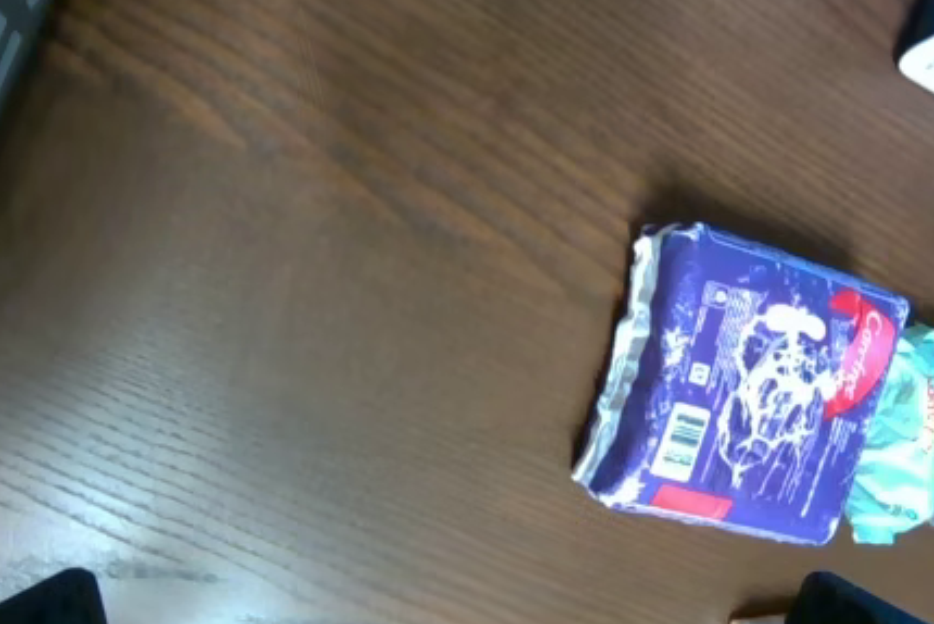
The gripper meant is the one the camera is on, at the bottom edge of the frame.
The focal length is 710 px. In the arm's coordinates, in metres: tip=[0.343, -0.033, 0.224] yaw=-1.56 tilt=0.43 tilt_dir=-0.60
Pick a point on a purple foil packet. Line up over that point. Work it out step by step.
Purple foil packet: pixel (752, 351)
Going straight down, the gripper lands at: (308, 384)
Gap right in the image ≈ 0.183 m
Gap up in the image ≈ 0.018 m
Image right, in the arm's axes = (cos(yaw), sin(yaw)) = (cos(-1.56), sin(-1.56)) = (0.011, -1.000)
Image up, in the arm's axes = (-sin(yaw), cos(yaw)) = (1.000, 0.011)
Move = gap right × image right + gap up × image up = 0.183 × (0.011, -1.000) + 0.018 × (1.000, 0.011) = (0.020, -0.183) m
New position = tip + move = (0.343, -0.033) + (0.020, -0.183) = (0.363, -0.216) m
Distance to move = √(0.020² + (-0.183)²) = 0.184 m
Already lined up (within 0.02 m)? 0.184 ≥ 0.02, so no
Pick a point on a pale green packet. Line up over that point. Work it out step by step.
Pale green packet: pixel (906, 468)
Going straight down, the gripper lands at: (308, 384)
Gap right in the image ≈ 0.290 m
Gap up in the image ≈ -0.043 m
Image right, in the arm's axes = (cos(yaw), sin(yaw)) = (cos(-1.56), sin(-1.56)) = (0.011, -1.000)
Image up, in the arm's axes = (-sin(yaw), cos(yaw)) = (1.000, 0.011)
Move = gap right × image right + gap up × image up = 0.290 × (0.011, -1.000) + (-0.043) × (1.000, 0.011) = (-0.040, -0.290) m
New position = tip + move = (0.343, -0.033) + (-0.040, -0.290) = (0.303, -0.323) m
Distance to move = √((-0.040)² + (-0.290)²) = 0.293 m
Already lined up (within 0.02 m)? 0.293 ≥ 0.02, so no
